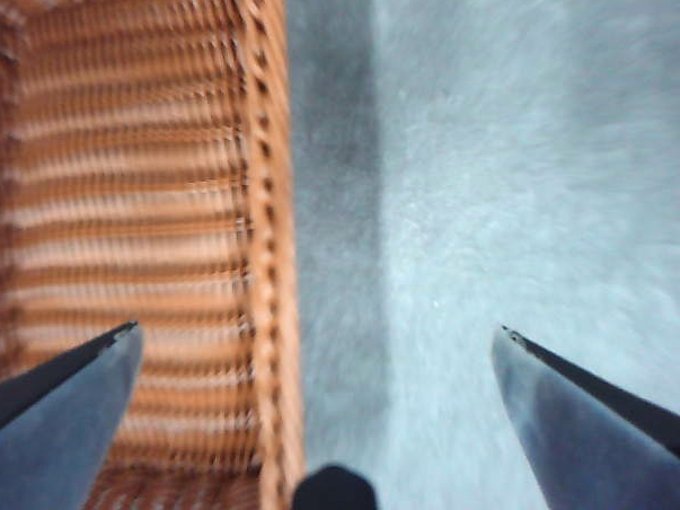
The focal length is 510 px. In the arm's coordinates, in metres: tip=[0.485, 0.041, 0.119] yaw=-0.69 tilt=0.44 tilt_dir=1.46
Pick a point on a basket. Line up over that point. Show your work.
Basket: pixel (127, 172)
Spot straight below the gripper: (379, 296)
Gap right in the picture ~ -0.120 m
Gap up in the picture ~ 0.055 m
Picture right, in the arm's axes = (cos(yaw), sin(yaw)) = (cos(-0.69), sin(-0.69)) = (0.771, -0.637)
Picture up, in the arm's axes = (-sin(yaw), cos(yaw)) = (0.637, 0.771)
Move = gap right * picture right + gap up * picture up = -0.120 * (0.771, -0.637) + 0.055 * (0.637, 0.771) = (-0.057, 0.119) m
New position = tip + move = (0.485, 0.041) + (-0.057, 0.119) = (0.428, 0.160) m
Length of the move = sqrt((-0.057)**2 + 0.119**2) = 0.132 m
Lined up before moving (within 0.02 m)? 0.132 >= 0.02, so no
